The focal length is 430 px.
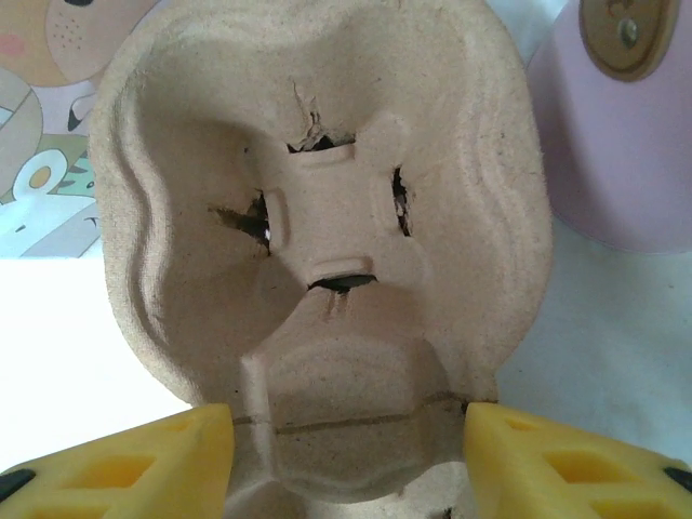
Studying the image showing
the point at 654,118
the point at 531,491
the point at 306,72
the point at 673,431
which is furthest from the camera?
the point at 673,431

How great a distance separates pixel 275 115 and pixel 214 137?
1.9cm

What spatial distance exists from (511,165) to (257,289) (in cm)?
7.5

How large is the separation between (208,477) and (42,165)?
109 mm

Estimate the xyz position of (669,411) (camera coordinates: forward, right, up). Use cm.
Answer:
(15.9, 12.3, -5.6)

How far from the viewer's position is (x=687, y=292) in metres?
0.159

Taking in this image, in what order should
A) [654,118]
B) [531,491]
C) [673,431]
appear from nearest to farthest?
[531,491], [654,118], [673,431]

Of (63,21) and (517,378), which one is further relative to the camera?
(517,378)

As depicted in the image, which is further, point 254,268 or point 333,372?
point 254,268

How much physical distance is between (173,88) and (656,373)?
192 mm

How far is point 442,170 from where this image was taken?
10.4 centimetres

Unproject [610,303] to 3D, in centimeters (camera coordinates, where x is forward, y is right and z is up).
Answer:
(16.3, 10.2, -1.5)

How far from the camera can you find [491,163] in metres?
0.093

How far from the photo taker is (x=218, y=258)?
4.56 inches

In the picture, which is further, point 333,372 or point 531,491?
point 333,372

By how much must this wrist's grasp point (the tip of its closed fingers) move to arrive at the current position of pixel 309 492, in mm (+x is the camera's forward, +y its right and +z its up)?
(0, -9, -15)

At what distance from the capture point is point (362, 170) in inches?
5.16

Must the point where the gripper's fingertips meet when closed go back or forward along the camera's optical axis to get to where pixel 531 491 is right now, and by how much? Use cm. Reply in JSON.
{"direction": "back", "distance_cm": 3.1}

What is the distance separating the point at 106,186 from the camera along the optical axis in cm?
10.0

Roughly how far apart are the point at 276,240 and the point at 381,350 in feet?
0.185

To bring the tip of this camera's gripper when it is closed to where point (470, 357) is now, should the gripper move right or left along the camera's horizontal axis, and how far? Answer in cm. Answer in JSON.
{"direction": "right", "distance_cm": 2.7}

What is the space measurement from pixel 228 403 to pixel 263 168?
0.235ft

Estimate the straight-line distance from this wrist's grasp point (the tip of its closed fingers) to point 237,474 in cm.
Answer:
2.9

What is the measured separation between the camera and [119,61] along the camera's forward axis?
101mm

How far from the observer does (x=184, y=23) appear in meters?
0.101

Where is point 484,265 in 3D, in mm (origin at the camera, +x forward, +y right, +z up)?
(96, 31, 0)

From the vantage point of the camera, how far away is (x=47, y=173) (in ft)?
0.434
